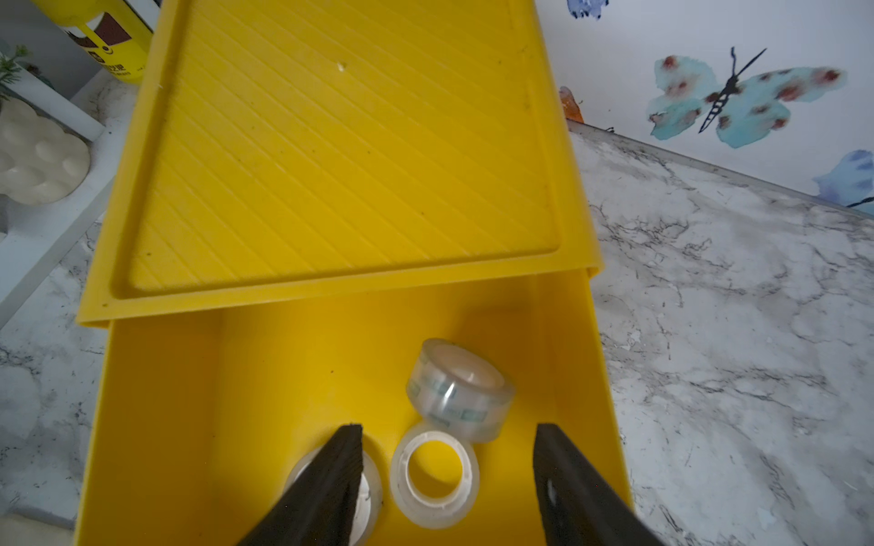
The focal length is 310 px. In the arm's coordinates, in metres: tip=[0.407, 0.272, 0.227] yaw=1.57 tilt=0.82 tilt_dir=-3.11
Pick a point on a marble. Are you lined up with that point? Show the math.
Marble: at (733, 290)
Where the gripper would land if lowered straight down: (441, 445)
Offset right in the image: about 0.300 m
Offset up in the image: about 0.111 m
Image right, in the arm's axes = (cos(yaw), sin(yaw)) = (cos(1.57), sin(1.57)) = (0.001, 1.000)
Image up, in the arm's axes = (-sin(yaw), cos(yaw)) = (-1.000, 0.001)
Move = offset right * image right + offset up * image up = 0.300 * (0.001, 1.000) + 0.111 * (-1.000, 0.001) = (-0.111, 0.300) m
Goal = tip + move = (0.407, 0.272) + (-0.111, 0.300) = (0.296, 0.572) m
Distance to move = sqrt((-0.111)^2 + 0.300^2) = 0.320 m
Lined up (within 0.02 m)? 0.320 >= 0.02, so no
